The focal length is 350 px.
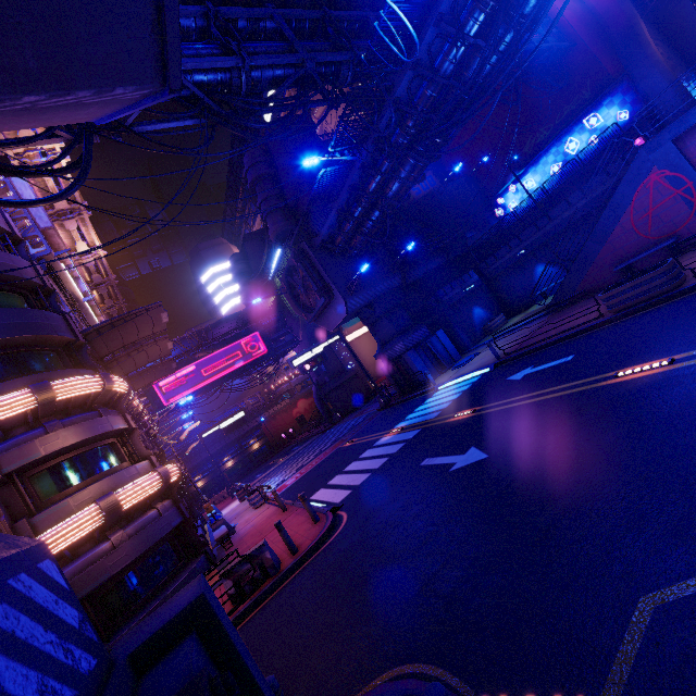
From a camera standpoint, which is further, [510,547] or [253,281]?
[253,281]

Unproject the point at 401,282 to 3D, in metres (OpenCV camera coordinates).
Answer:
(4.16, -5.08, 26.89)

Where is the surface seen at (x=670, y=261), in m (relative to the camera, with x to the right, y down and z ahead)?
(10.32, -2.77, 11.14)

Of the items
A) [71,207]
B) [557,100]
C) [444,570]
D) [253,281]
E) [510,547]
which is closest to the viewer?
[510,547]

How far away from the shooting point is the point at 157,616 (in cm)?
275

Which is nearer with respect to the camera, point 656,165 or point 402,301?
point 656,165

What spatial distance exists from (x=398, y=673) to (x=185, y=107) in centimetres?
1510

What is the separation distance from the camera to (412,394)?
973 inches

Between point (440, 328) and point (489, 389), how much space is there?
12.4 m

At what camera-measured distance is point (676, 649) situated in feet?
10.1

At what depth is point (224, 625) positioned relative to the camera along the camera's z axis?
8.59 feet

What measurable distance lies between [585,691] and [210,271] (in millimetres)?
73702

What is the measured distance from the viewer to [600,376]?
29.9 feet

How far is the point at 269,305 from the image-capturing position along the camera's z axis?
40562 mm

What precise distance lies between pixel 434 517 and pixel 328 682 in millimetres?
3589

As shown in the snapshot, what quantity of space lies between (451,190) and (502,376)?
2351 centimetres

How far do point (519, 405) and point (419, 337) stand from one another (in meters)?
15.3

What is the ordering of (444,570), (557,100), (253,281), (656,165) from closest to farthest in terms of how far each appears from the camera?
(444,570), (656,165), (557,100), (253,281)

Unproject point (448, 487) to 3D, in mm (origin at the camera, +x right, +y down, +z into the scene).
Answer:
(2495, 3467, 8633)

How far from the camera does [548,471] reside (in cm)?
670

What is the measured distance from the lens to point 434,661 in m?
4.46

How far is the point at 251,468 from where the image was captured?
190 ft
